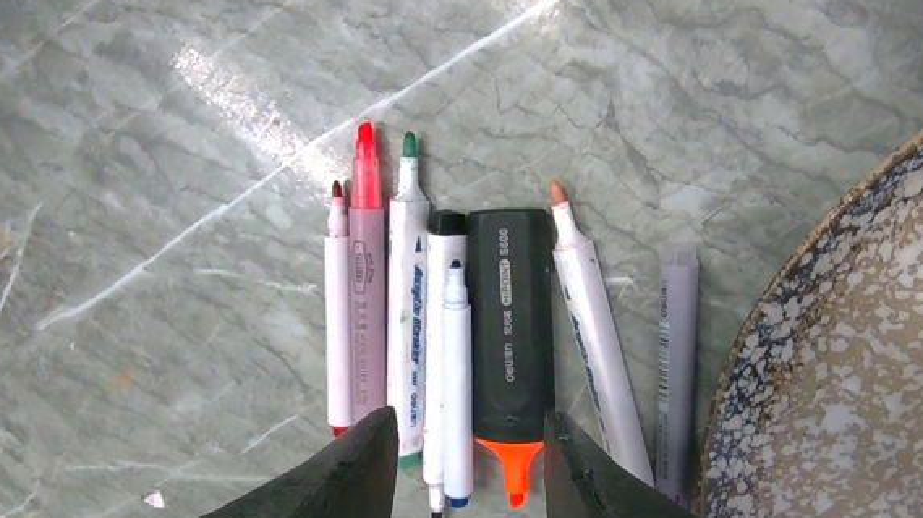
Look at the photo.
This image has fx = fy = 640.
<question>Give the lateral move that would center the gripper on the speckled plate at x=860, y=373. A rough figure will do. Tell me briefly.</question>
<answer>For the speckled plate: 114 mm right.</answer>
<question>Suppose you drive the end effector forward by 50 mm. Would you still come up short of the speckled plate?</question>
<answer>Nope.</answer>
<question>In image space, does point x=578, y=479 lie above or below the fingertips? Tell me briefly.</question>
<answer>Point x=578, y=479 appears below the fingertips in the photo.</answer>
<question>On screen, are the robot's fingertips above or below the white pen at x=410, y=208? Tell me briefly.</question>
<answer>The robot's fingertips appear below the white pen at x=410, y=208 in the photo.</answer>
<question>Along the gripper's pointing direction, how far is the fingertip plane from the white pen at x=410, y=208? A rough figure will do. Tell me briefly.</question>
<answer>76 mm more.</answer>
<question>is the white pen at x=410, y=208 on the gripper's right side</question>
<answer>Nope.</answer>
